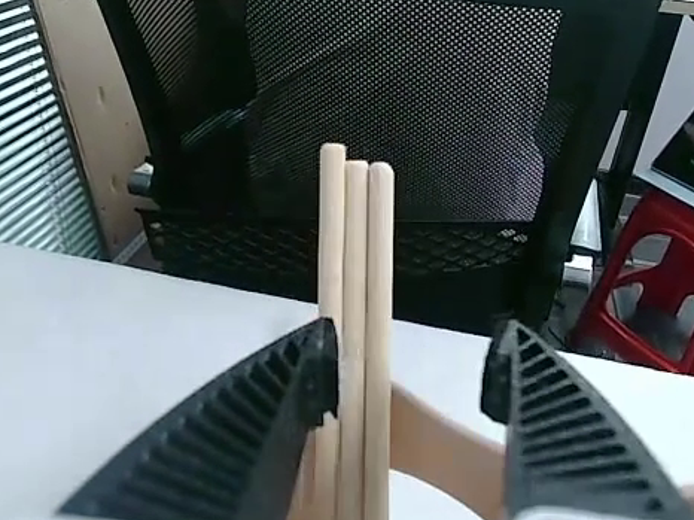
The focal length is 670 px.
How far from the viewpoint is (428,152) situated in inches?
24.57

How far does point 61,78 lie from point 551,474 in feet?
3.738

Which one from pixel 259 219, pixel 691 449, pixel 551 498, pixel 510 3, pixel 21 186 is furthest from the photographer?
pixel 21 186

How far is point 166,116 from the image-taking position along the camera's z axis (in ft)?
2.223

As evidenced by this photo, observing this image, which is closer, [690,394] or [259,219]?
[690,394]

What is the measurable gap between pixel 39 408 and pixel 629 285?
1213 mm

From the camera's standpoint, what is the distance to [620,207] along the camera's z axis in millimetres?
1382

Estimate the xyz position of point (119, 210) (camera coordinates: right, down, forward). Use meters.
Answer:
(-0.436, -0.095, 1.306)

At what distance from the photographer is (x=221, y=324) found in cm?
35.7

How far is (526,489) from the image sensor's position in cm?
8.4

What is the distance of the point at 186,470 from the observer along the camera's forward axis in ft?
0.300

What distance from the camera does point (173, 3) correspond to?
0.584m

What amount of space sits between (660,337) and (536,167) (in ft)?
2.615

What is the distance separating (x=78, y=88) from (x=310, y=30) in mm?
685

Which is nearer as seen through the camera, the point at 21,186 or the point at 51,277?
the point at 51,277

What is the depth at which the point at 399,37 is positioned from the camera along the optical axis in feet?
1.805

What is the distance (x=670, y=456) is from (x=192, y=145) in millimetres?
535

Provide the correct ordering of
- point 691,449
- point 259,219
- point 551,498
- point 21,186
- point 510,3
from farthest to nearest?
point 21,186 > point 259,219 > point 510,3 > point 691,449 > point 551,498

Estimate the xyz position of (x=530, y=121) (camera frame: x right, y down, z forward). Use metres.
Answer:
(0.163, -0.123, 0.585)

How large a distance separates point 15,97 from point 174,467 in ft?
3.536

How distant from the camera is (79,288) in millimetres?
373

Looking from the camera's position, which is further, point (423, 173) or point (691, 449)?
point (423, 173)

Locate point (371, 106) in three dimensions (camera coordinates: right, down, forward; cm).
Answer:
(2.2, -13.9, 60.3)
